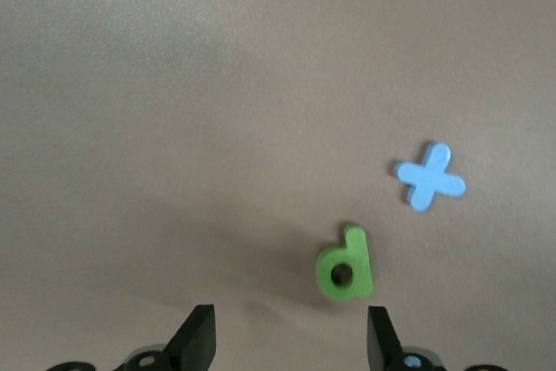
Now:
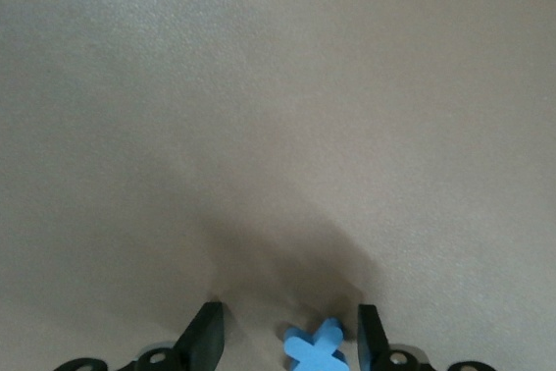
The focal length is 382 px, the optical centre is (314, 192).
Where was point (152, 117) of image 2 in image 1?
[225, 0]
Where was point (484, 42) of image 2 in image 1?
out of view
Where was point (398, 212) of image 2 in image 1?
[470, 22]
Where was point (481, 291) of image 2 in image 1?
out of view
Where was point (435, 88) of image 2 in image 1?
out of view
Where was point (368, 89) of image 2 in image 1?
out of view
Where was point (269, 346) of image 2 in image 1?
[383, 184]
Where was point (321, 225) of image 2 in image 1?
[401, 56]
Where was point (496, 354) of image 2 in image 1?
out of view
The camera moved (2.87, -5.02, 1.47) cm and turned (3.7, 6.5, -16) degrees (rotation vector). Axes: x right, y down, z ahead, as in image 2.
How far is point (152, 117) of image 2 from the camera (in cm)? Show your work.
Match in image 1: (225, 0)
Lens distortion: small
With the camera's turn undone = (225, 0) rotated by (-3.7, -6.5, 16) degrees = (236, 3)
Parallax in y = 3 - 117 = -114 px
Pixels from centre = 3 - 192 = -189 px
Depth = (focal length × move down - pixels from centre × move ahead) / parallax = (382 × (-5.02) - (-189) × 1.47) / (-114) = (-1917.64 - (-277.83)) / (-114) = -1639.81 / (-114) = 14.4 cm
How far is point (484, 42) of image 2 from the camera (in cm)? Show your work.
Match in image 1: out of view, so can't triangulate
Estimated depth ≈ 14.8 cm
